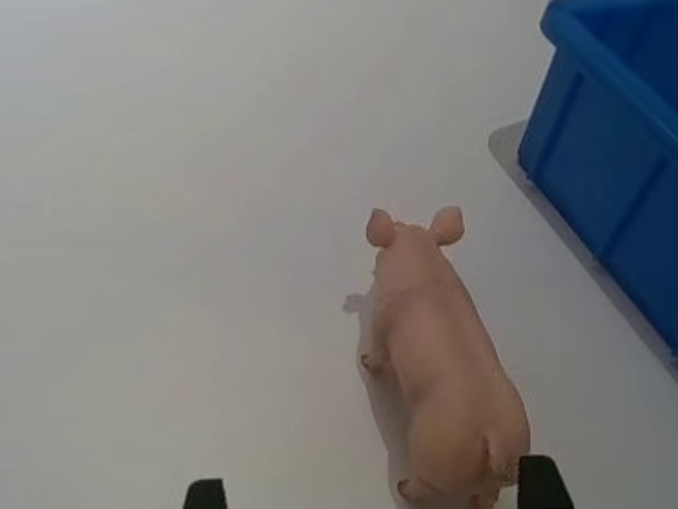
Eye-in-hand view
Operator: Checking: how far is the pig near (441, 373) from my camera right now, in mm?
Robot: 189 millimeters
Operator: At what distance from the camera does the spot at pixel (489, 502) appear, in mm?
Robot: 204 millimeters
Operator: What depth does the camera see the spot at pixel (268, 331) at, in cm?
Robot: 23.9 centimeters
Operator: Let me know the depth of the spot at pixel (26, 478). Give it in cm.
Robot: 19.7 centimeters
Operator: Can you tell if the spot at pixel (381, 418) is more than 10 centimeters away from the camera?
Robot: yes
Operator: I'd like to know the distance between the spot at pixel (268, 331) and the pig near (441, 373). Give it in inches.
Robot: 2.8 inches
